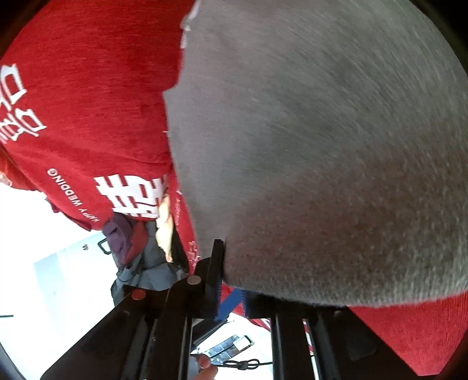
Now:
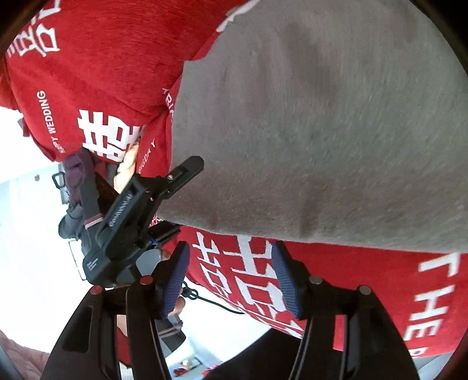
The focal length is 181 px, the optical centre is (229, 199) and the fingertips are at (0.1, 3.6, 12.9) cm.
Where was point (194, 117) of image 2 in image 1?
[192, 147]
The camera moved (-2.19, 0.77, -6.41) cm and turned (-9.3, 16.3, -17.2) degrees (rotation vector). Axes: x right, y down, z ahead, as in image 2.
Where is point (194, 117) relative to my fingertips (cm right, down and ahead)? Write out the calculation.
Same point in image 1: (192, 147)
Lens distortion: small
With the camera's turn undone = (192, 147) rotated by (9.3, -16.3, 17.2) degrees = (155, 88)
Disparity in x = 155 - 194 = -39 px
Pixels from centre = 155 - 229 = -74 px
Depth = (focal length · move right - pixels from centre · move ahead) / disparity = (181 · (-2.19) - (-74) · (-6.41)) / (-39) = (-396.39 - 474.34) / (-39) = -870.73 / (-39) = 22.3 cm
Right of the camera ≈ -4.8 cm
Down from the camera ≈ -11.1 cm
Offset = (right, down, depth) - fingertips = (-4.8, -11.1, 22.3) - (0.1, 3.6, 12.9) = (-4.9, -14.7, 9.4) cm
Would the fingertips close on that exact spot? no
